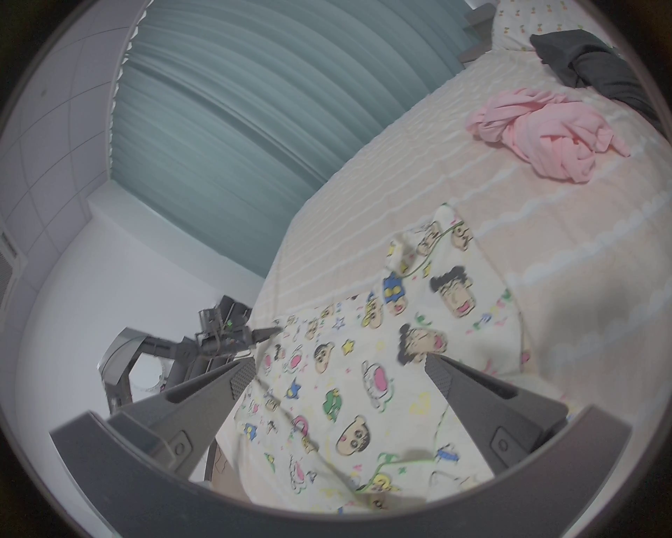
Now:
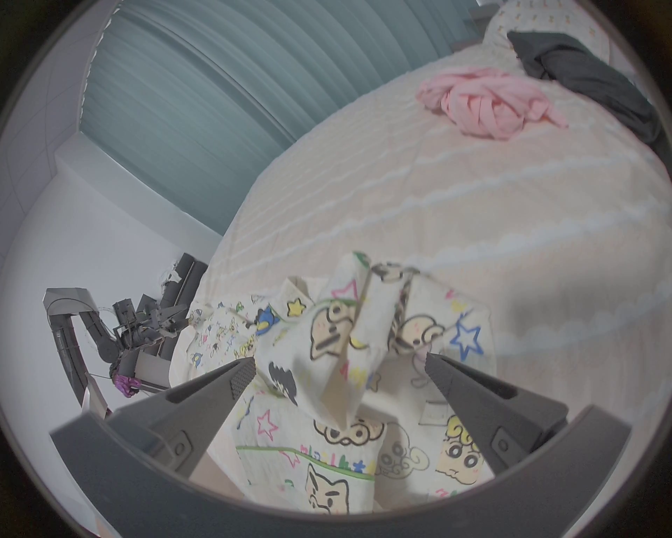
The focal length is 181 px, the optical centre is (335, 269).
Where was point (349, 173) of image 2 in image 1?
[409, 227]
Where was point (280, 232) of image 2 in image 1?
[336, 297]
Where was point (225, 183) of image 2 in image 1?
[260, 227]
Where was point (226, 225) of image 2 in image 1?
[267, 263]
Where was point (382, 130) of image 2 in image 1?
[433, 169]
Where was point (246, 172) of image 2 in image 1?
[280, 215]
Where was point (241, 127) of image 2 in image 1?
[270, 173]
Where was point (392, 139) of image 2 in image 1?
[452, 181]
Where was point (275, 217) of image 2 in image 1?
[325, 274]
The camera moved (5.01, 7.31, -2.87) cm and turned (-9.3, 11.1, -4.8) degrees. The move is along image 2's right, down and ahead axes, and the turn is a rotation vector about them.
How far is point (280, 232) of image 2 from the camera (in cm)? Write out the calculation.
Same point in image 1: (336, 297)
Lens distortion: small
Without the rotation = (336, 297) rotated by (9.3, -11.1, 4.8) degrees = (300, 266)
Shift in y = 266 − 232 = 34 px
Pixels from centre = 266 − 269 = -3 px
Depth = (focal length × move down − pixels from centre × move ahead) / shift = (181 × 7.31 − (-3) × (-2.87)) / 34 = (1323.11 − 8.61) / 34 = 1314.5 / 34 = 38.7 cm
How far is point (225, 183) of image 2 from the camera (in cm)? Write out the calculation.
Same point in image 1: (260, 227)
Lens distortion: too large to triangulate
Estimated depth ≈ 150.8 cm
